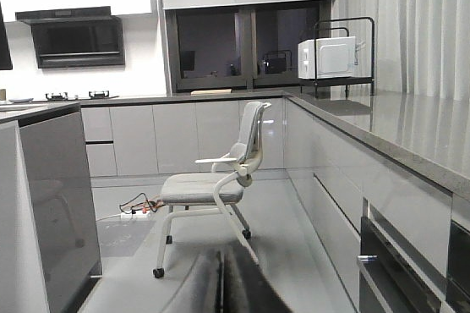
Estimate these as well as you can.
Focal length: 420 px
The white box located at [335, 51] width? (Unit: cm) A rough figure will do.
Approximately 24 cm.
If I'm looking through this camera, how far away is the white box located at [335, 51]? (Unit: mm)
Approximately 2614 mm.
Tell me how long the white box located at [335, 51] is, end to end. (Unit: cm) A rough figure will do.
Approximately 39 cm.
